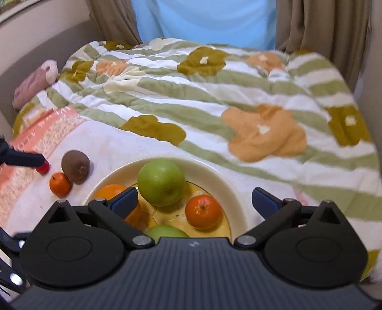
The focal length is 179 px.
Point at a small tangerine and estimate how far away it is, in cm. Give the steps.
Location: (202, 211)
Endpoints: (186, 218), (221, 207)
Size in the image = sqrt((221 - 186)^2 + (218 - 207)^2) = 37 px
Actual size: about 3.8 cm
Distance from the camera = focal length * actual size / size in the image = 179 * 3.8 / 37 = 18.4 cm
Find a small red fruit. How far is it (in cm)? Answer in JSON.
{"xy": [43, 168], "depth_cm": 25.8}
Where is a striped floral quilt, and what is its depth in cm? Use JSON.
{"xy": [238, 100], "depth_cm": 61.0}
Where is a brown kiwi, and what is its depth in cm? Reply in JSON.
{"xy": [76, 166], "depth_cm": 23.1}
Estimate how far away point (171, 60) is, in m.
0.867
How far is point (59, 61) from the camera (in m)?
0.967
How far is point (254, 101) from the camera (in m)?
0.592
